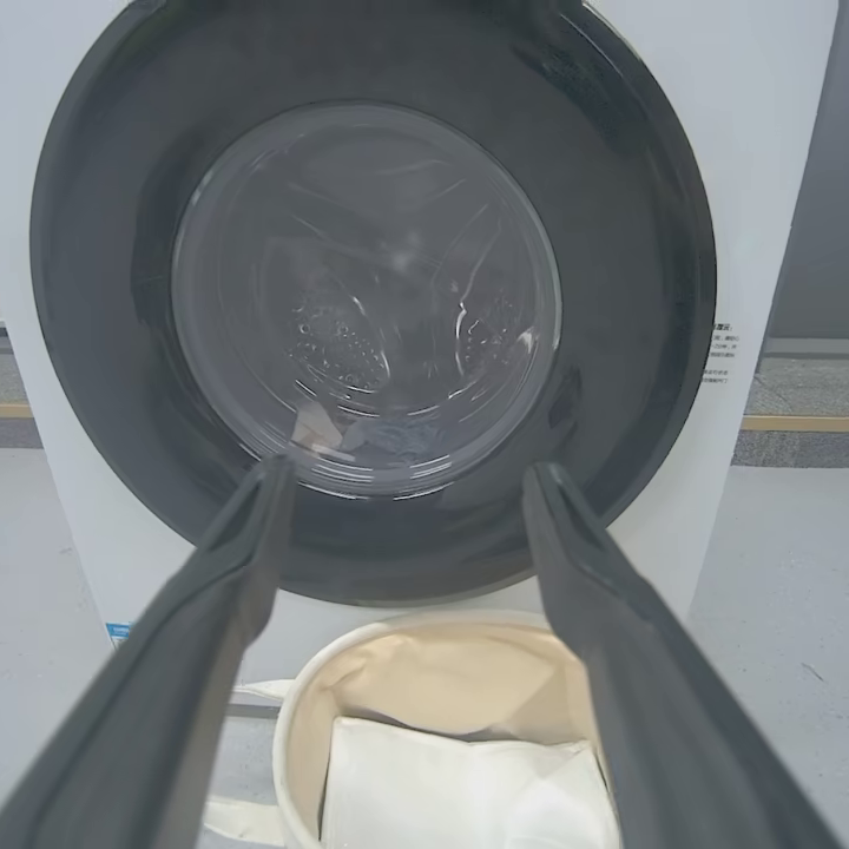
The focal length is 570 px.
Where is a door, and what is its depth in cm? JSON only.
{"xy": [643, 294], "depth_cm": 38.4}
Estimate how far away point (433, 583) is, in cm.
48.7
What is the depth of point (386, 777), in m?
0.49
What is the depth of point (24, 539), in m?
0.98
